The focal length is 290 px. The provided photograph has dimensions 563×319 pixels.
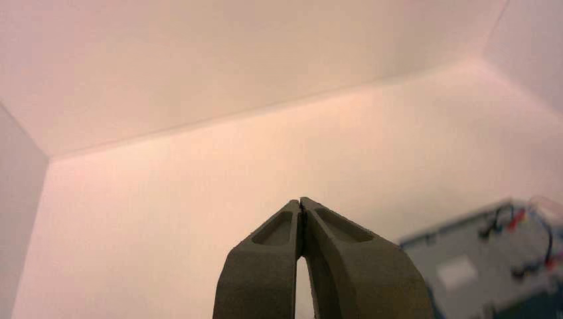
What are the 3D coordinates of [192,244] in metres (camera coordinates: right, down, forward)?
(-0.145, 0.137, 0.472)

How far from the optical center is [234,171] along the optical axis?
57.0 centimetres

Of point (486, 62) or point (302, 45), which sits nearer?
point (302, 45)

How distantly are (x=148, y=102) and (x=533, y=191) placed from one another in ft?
2.490

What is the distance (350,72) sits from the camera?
0.697m

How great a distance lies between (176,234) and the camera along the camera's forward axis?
48.5cm

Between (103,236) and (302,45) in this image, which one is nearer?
(103,236)

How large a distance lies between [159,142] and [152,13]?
260 millimetres

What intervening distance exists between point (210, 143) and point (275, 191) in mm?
188

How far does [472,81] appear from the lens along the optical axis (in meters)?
0.754

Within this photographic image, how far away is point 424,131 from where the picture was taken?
0.633 meters

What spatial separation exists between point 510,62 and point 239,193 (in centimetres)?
78.2

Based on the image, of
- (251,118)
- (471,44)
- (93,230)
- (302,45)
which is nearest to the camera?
(93,230)

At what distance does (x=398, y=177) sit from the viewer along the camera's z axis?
55.4 cm

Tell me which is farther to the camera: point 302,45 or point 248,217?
point 302,45

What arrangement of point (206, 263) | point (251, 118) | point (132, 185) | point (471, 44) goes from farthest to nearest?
1. point (471, 44)
2. point (251, 118)
3. point (132, 185)
4. point (206, 263)

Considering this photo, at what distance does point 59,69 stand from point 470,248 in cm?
69.0

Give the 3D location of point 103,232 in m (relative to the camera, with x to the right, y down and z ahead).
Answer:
(-0.304, 0.121, 0.489)

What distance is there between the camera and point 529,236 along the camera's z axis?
1.263 ft

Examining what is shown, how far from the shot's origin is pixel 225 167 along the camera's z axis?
57.7 centimetres

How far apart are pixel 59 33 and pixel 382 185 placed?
60.1 cm

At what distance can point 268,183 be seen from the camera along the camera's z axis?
0.551m

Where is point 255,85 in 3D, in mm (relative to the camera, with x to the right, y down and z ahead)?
(-56, -169, 634)
